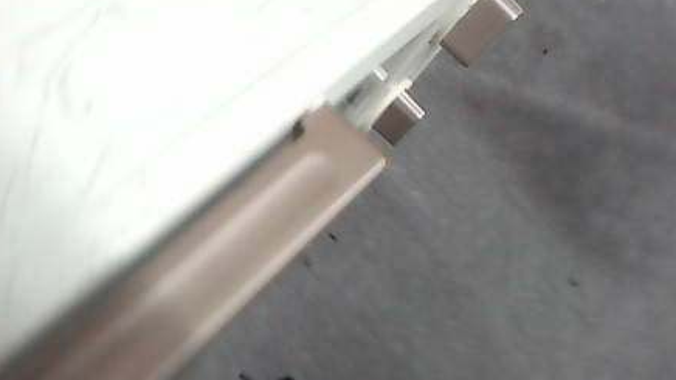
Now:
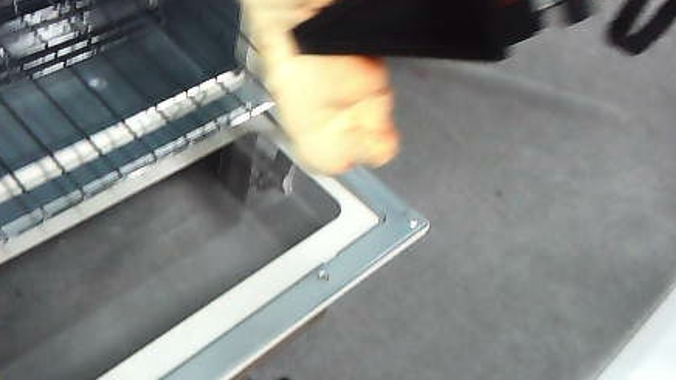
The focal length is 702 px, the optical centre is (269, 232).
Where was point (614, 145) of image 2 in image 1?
out of view
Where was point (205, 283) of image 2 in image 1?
out of view
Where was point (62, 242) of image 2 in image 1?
out of view
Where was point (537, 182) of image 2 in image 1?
[612, 260]
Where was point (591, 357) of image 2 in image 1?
out of view
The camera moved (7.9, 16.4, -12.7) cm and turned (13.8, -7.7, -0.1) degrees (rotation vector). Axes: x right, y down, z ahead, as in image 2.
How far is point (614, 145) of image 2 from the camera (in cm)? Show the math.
Same point in image 1: out of view, so can't triangulate
Depth by eye ≈ 58.3 cm
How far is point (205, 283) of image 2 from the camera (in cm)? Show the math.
Same point in image 1: out of view, so can't triangulate
Depth by eye ≈ 43.7 cm
